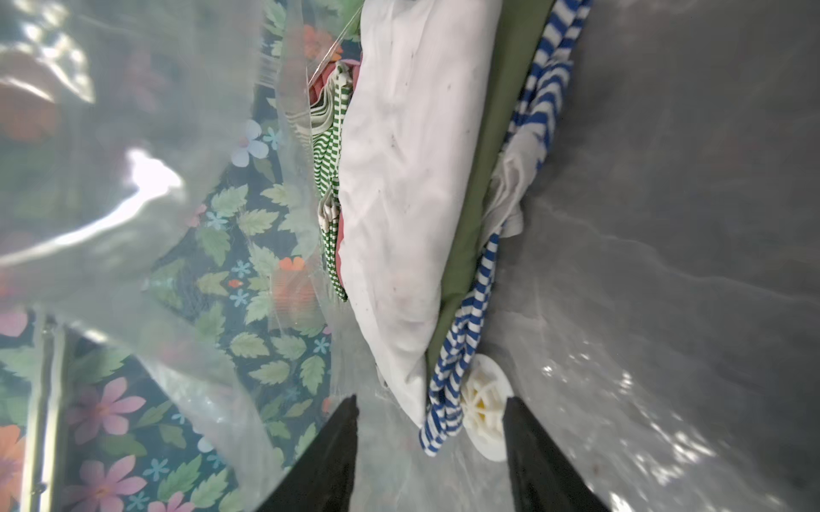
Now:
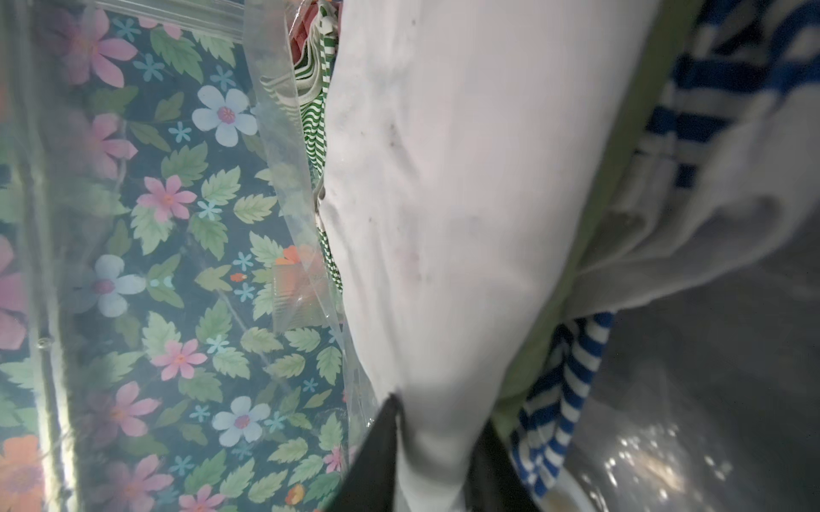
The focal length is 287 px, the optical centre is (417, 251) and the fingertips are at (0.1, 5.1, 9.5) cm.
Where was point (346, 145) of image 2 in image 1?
[357, 148]
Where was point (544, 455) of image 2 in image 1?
[466, 323]
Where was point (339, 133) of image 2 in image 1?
[352, 141]
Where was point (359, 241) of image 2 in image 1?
[367, 207]
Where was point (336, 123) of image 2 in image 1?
[351, 134]
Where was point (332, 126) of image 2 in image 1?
[347, 137]
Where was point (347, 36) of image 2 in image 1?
[364, 79]
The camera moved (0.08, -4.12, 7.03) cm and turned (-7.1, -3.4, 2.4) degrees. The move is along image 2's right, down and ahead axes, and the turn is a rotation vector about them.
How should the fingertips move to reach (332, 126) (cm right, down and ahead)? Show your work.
Same point in image 1: (347, 137)
Lens distortion: small, but non-square pixels can throw off triangulation
Depth by eye ≈ 17.1 cm
Right of the camera ≈ -5.1 cm
Down from the camera ≈ -7.0 cm
Offset = (right, down, depth) − fingertips = (-5.1, -7.0, 17.1) − (0.1, 5.1, 9.5) = (-5.2, -12.1, 7.6) cm
Between the fingers? no
